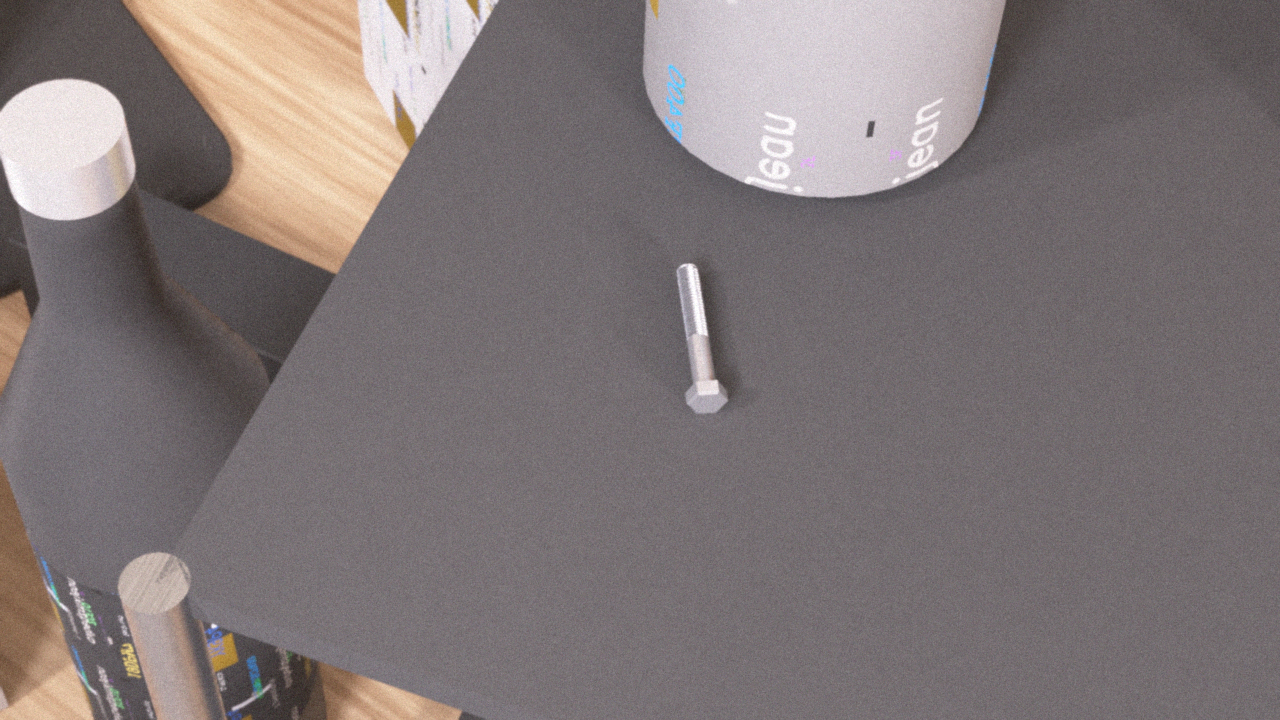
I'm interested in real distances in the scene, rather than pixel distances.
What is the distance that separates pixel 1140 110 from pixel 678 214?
11.9 centimetres

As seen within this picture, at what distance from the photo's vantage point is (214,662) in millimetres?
647

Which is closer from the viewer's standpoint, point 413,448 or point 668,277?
point 413,448

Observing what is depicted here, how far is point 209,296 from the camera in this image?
0.79 meters

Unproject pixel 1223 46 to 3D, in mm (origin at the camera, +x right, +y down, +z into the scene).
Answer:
(147, -79, 544)

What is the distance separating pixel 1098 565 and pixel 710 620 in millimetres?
82

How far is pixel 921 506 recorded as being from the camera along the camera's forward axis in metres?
0.46

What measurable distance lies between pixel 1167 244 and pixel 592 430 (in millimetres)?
144

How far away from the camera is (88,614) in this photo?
2.050 ft

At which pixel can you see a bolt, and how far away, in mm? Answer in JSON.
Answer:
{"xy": [698, 345], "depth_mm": 473}

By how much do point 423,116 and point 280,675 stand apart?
278mm

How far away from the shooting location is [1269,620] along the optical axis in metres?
0.44

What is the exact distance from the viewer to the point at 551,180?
0.51m

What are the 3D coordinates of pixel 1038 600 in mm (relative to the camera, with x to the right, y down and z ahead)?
(82, 49, 444)

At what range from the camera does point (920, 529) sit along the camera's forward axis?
1.488 ft

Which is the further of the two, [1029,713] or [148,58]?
[148,58]

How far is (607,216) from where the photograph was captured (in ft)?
1.65

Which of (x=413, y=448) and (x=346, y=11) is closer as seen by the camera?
(x=413, y=448)
